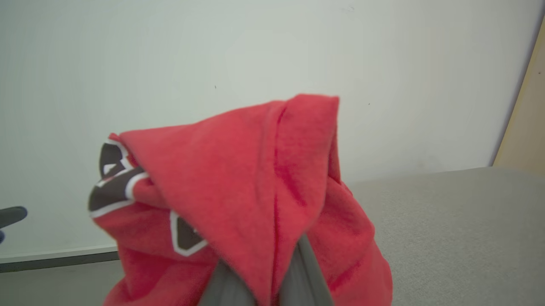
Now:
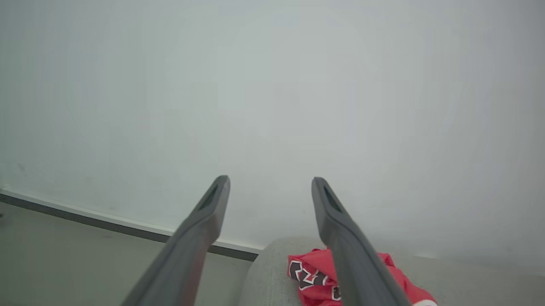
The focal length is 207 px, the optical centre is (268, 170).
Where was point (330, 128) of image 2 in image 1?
[252, 105]
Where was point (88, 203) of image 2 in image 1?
[35, 245]
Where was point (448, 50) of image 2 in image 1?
[322, 23]
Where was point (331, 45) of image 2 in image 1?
[232, 35]
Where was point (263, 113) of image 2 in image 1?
[190, 105]
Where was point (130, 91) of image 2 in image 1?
[50, 115]
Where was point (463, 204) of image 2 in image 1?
[371, 139]
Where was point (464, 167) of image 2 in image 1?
[362, 110]
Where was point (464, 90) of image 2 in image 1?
[343, 51]
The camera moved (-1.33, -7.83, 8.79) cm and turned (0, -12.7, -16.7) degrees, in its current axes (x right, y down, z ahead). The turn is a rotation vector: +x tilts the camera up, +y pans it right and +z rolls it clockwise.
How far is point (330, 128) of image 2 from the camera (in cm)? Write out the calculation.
Match in image 1: (252, 105)
Lens distortion: small
With the camera's turn undone = (252, 105) rotated by (0, 12.7, 16.7) degrees = (317, 109)
Shift in y = 109 - 128 = -19 px
Pixels from centre = 109 - 170 = -61 px
Depth = (focal length · move down - pixels from centre · move ahead) / shift = (207 · (-7.83) - (-61) · 8.79) / (-19) = (-1620.81 - (-536.19)) / (-19) = -1084.62 / (-19) = 57.1 cm
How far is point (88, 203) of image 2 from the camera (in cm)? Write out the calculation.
Match in image 1: (35, 245)
Lens distortion: too large to triangulate
Depth ≈ 73.3 cm
